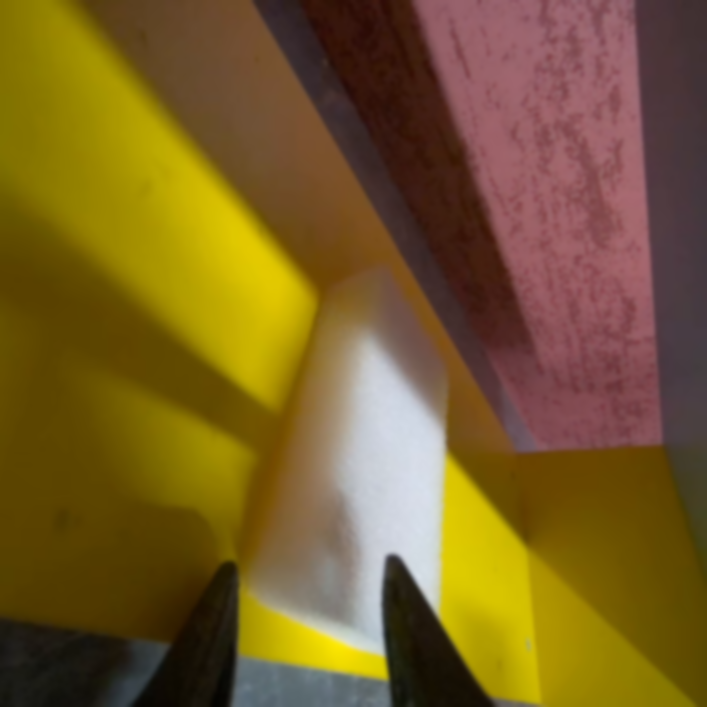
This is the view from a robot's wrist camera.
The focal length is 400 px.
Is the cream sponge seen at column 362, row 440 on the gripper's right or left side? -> right
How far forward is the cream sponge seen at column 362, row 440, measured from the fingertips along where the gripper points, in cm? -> ~4.6 centimeters
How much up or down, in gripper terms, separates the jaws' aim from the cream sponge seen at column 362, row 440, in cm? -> 0.2 centimeters up
